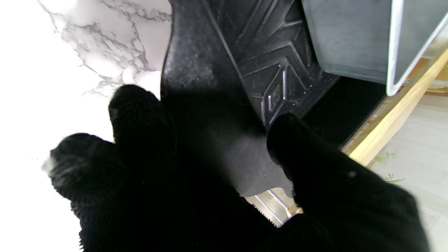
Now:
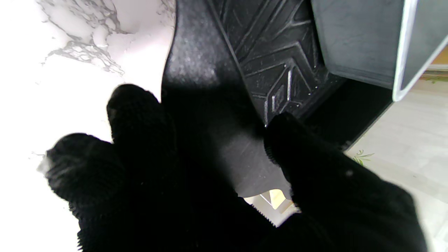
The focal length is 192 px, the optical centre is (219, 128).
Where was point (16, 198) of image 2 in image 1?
[44, 224]
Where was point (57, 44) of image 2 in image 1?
[90, 85]
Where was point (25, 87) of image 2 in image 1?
[58, 124]
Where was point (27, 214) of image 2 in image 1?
[53, 238]
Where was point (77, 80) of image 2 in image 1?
[106, 115]
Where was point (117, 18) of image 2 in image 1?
[146, 57]
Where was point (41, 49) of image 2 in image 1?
[75, 91]
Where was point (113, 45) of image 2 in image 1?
[141, 82]
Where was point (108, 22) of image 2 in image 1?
[137, 62]
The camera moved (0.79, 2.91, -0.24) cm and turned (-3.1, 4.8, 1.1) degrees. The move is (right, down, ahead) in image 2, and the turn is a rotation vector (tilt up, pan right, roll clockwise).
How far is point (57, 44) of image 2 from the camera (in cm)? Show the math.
Same point in image 1: (90, 85)
Lens distortion: small
Without the rotation = (90, 85) rotated by (3.1, -4.8, -1.1) degrees = (62, 74)
Parallax in y = 74 - 44 = 30 px
Pixels from centre = 74 - 128 = -54 px
Depth = (focal length · move down - pixels from centre · move ahead) / parallax = (192 · 2.91 - (-54) · (-0.24)) / 30 = (558.72 - 12.96) / 30 = 545.76 / 30 = 18.2 cm
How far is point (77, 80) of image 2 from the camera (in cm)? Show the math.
Same point in image 1: (106, 115)
Lens distortion: small
Without the rotation = (106, 115) rotated by (3.1, -4.8, -1.1) degrees = (82, 106)
Parallax in y = 106 - 80 = 26 px
Pixels from centre = 106 - 128 = -22 px
Depth = (focal length · move down - pixels from centre · move ahead) / parallax = (192 · 2.91 - (-22) · (-0.24)) / 26 = (558.72 - 5.28) / 26 = 553.44 / 26 = 21.3 cm
